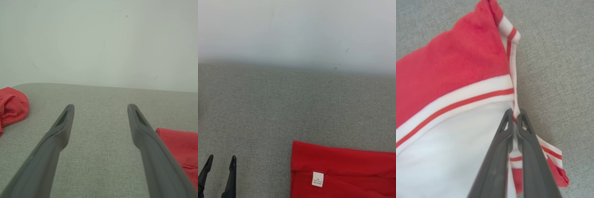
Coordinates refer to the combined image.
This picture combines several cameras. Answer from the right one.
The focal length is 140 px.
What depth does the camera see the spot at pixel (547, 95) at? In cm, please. Around 13.0 centimeters.
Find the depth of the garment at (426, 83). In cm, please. Its depth is about 14.1 centimeters.
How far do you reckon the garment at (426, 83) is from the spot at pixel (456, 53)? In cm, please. Around 4.0 centimeters, point to point.
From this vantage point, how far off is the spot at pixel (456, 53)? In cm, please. The camera is 13.5 centimeters from the spot at pixel (456, 53).
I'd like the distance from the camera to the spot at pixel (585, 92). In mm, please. The camera is 123 millimeters from the spot at pixel (585, 92).
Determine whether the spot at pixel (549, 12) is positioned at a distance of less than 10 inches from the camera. Yes.
